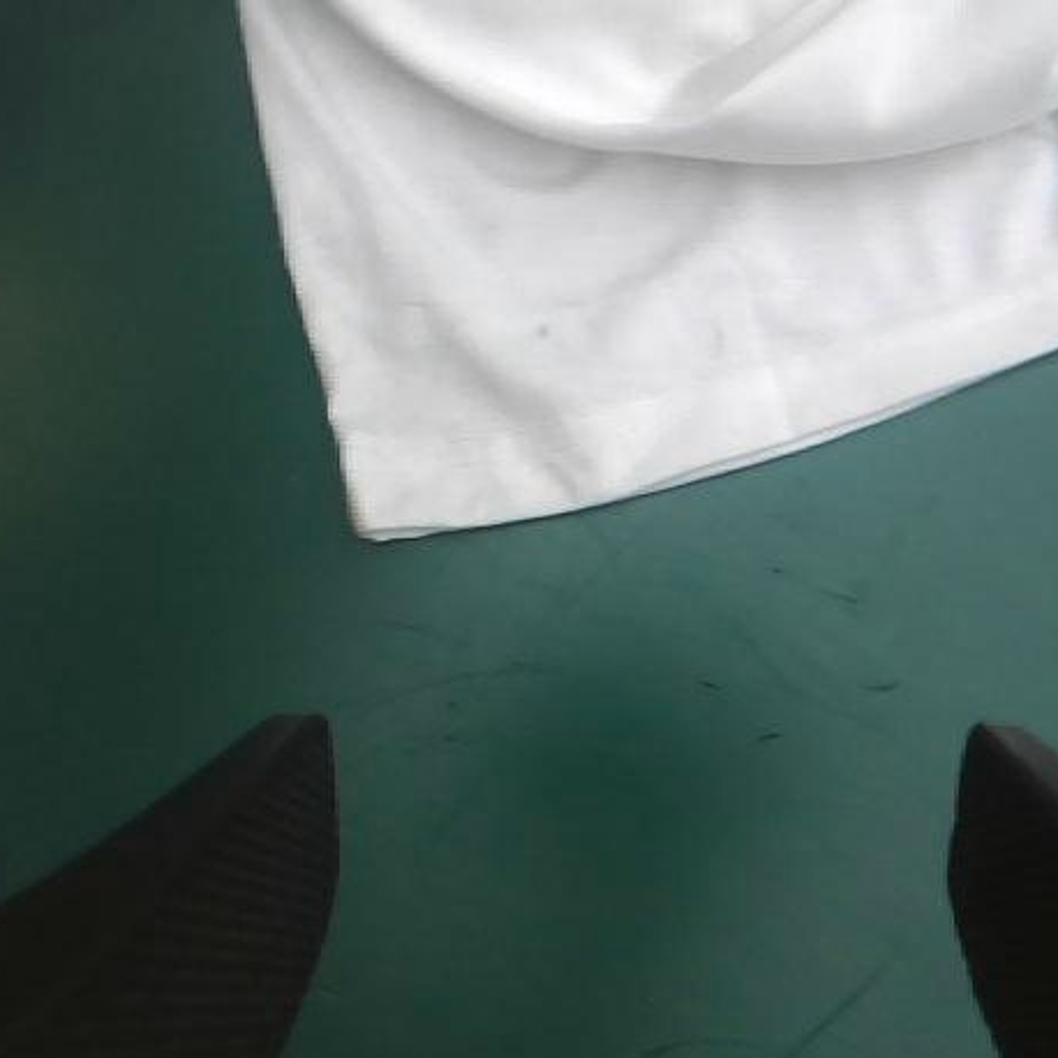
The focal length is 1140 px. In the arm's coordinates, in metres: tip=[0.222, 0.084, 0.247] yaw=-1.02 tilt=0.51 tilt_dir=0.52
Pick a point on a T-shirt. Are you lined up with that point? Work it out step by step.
T-shirt: at (622, 248)
Where the gripper would land: (620, 729)
Offset right in the picture ≈ -0.002 m
Offset up in the picture ≈ 0.122 m
Picture right, in the arm's axes = (cos(yaw), sin(yaw)) = (cos(-1.02), sin(-1.02)) = (0.523, -0.852)
Picture up, in the arm's axes = (-sin(yaw), cos(yaw)) = (0.852, 0.523)
Move = offset right * picture right + offset up * picture up = -0.002 * (0.523, -0.852) + 0.122 * (0.852, 0.523) = (0.103, 0.066) m
Goal = tip + move = (0.222, 0.084) + (0.103, 0.066) = (0.325, 0.150) m
Length of the move = sqrt(0.103^2 + 0.066^2) = 0.122 m
Lined up (within 0.02 m)? 0.122 >= 0.02, so no
